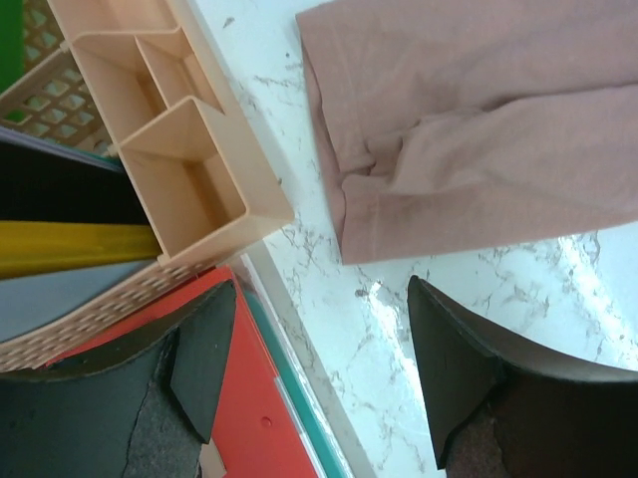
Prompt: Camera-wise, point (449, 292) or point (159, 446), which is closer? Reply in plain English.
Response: Should be point (159, 446).

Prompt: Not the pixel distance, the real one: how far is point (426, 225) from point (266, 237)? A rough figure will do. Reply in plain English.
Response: ~127 mm

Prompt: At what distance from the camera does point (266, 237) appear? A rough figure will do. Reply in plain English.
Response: 321 mm.

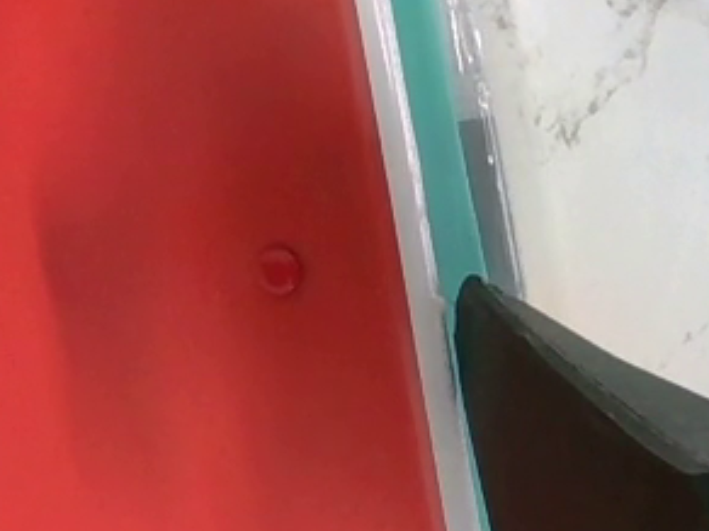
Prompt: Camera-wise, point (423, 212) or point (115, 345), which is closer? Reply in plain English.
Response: Should be point (423, 212).

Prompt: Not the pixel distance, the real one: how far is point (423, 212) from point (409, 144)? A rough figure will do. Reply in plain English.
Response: ~10 mm

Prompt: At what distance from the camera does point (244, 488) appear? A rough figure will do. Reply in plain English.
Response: 172 mm.

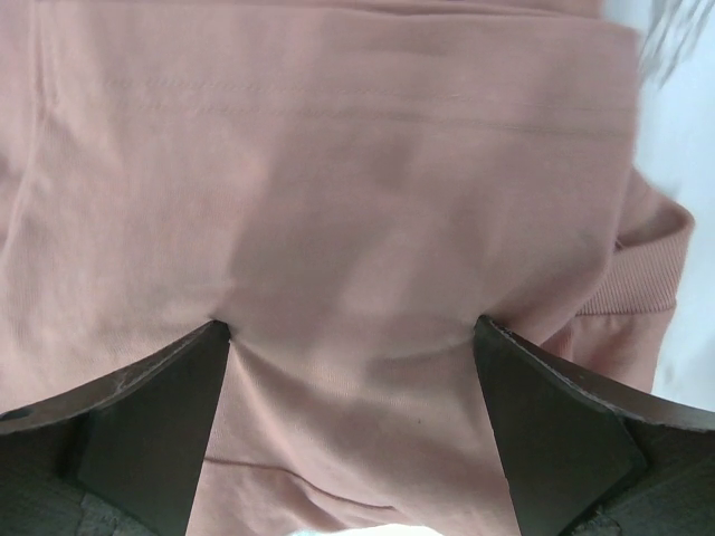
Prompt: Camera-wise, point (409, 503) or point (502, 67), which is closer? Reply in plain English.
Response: Should be point (502, 67).

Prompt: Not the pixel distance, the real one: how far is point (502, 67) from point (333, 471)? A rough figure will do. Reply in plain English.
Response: ~147 mm

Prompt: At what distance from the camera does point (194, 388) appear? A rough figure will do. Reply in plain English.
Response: 118 mm.

